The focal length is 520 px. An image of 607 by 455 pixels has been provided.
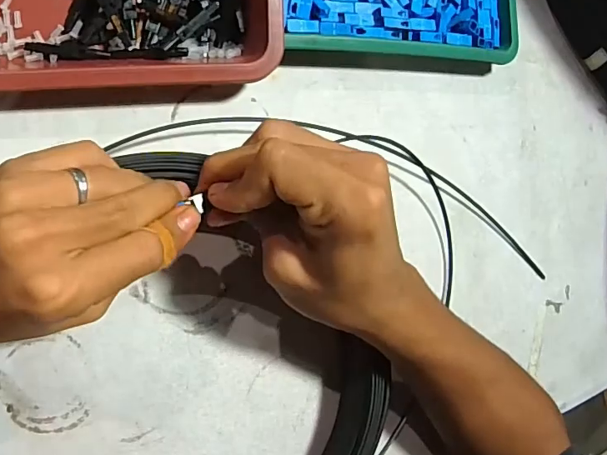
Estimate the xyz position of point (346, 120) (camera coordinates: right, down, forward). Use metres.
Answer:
(0.033, -0.074, 0.364)

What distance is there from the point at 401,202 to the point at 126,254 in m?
0.231

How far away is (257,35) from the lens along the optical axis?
314 mm

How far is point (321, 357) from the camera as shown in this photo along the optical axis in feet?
1.075

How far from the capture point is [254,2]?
1.013 ft

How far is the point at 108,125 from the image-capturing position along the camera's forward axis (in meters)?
0.303

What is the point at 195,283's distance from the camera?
308 millimetres

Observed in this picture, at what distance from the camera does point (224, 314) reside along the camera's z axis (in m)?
0.312

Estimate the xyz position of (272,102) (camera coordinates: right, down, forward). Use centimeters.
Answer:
(-2.0, -8.5, 34.8)

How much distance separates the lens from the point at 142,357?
0.289m

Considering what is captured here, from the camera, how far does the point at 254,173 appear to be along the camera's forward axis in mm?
214

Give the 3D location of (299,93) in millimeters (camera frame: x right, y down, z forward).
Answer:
(0, -93, 358)

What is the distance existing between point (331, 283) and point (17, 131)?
0.213 m

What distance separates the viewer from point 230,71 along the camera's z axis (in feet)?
1.003
